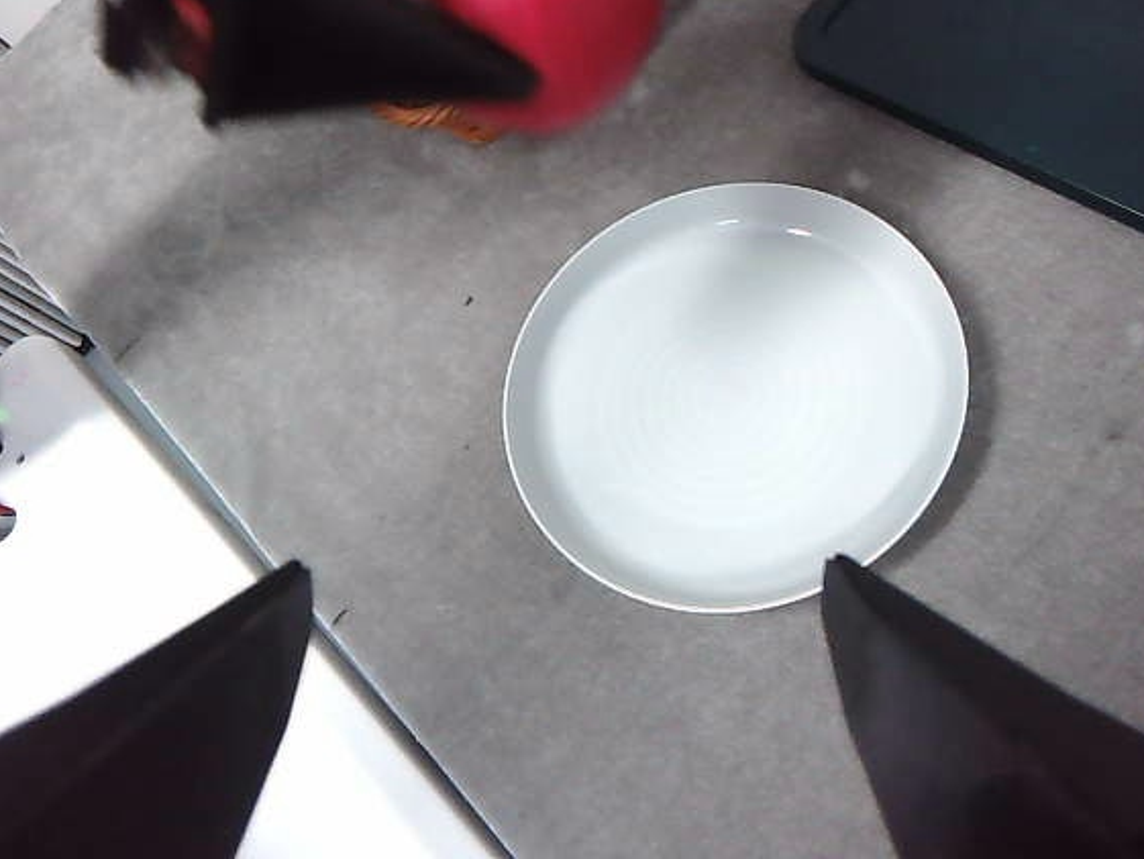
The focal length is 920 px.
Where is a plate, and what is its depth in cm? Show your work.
Location: (737, 392)
Edge pixels: (528, 513), (940, 280)
Size in the image = √((940 - 528)² + (513 - 280)²) = 473 px
Real size ≈ 18.5 cm
Distance = focal length × real size / size in the image = 920 × 18.5 / 473 = 36.0 cm
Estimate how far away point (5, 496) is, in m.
0.506
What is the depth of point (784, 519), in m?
0.351
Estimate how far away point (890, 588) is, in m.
0.110
